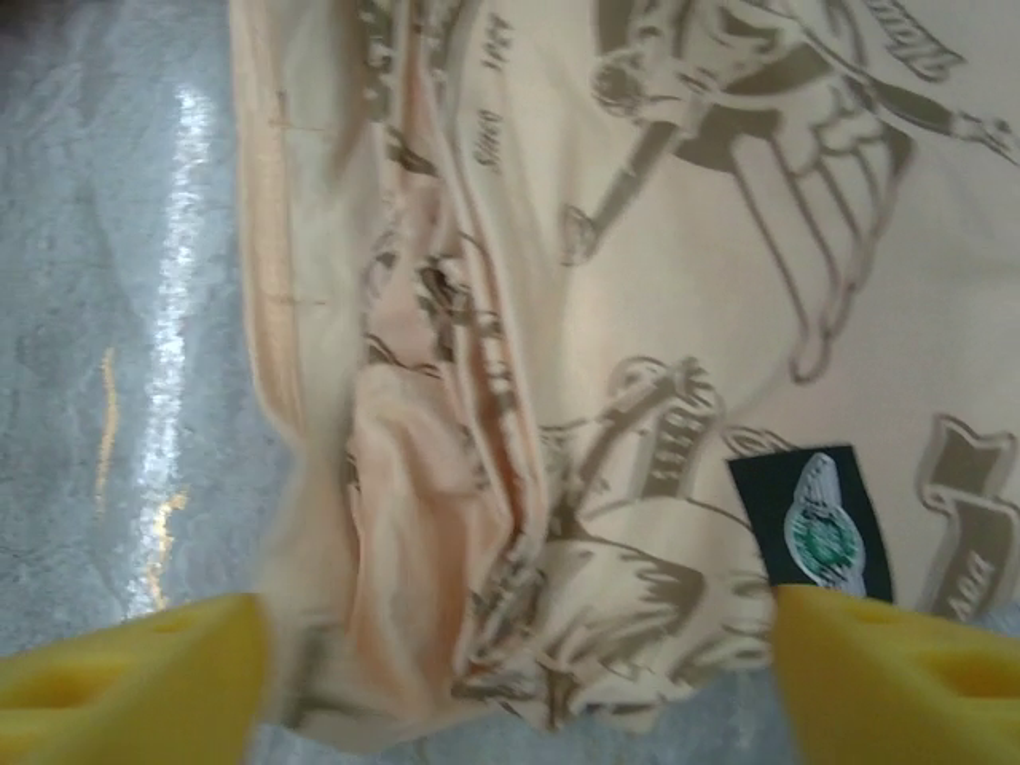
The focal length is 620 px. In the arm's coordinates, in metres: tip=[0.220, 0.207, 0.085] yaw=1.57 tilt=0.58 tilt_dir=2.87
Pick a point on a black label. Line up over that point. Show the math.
Black label: at (805, 498)
Going straight down, the gripper lands at: (490, 578)
Error right in the image ≈ 0.076 m
Error up in the image ≈ 0.013 m
Image right, in the arm's axes = (cos(yaw), sin(yaw)) = (cos(1.57), sin(1.57)) = (0.001, 1.000)
Image up, in the arm's axes = (-sin(yaw), cos(yaw)) = (-1.000, 0.001)
Move = error right × image right + error up × image up = 0.076 × (0.001, 1.000) + 0.013 × (-1.000, 0.001) = (-0.013, 0.076) m
Goal = tip + move = (0.220, 0.207) + (-0.013, 0.076) = (0.207, 0.283) m
Length of the move = √((-0.013)² + 0.076²) = 0.077 m
Lined up already (within 0.02 m)? 0.077 ≥ 0.02, so no
